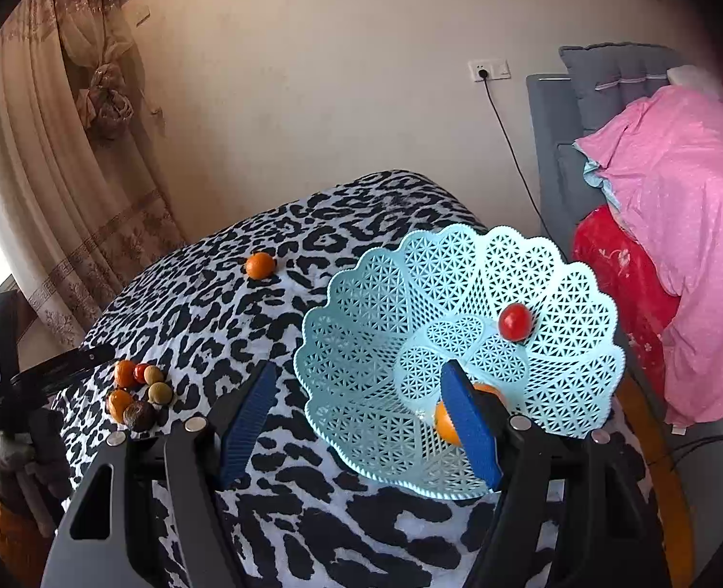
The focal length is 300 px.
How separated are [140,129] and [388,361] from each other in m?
1.506

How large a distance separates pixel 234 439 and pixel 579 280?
0.229m

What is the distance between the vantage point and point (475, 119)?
985mm

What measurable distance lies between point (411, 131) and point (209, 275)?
960 mm

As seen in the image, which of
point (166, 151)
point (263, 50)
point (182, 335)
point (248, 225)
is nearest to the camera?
point (182, 335)

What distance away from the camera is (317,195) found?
0.563 metres

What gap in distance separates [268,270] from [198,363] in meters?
0.153

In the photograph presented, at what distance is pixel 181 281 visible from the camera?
0.469m

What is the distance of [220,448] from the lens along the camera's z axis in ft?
0.219

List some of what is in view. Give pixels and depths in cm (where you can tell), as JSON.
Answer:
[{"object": "pale blue lattice plastic basket", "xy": [359, 312], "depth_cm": 24.4}, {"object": "red cherry tomato", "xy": [515, 321], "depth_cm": 19.7}, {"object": "orange fruit", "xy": [443, 422]}]

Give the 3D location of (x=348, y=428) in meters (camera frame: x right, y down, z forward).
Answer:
(-0.008, 0.080, 0.162)

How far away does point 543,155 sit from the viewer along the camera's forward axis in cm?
98.5

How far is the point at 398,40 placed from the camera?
31.75 inches

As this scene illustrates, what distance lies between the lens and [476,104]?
0.948 metres

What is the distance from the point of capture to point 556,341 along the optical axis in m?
0.183

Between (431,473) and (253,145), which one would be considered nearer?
(431,473)

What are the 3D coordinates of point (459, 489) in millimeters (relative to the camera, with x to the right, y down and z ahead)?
(45, 88, 107)

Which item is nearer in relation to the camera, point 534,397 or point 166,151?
point 534,397
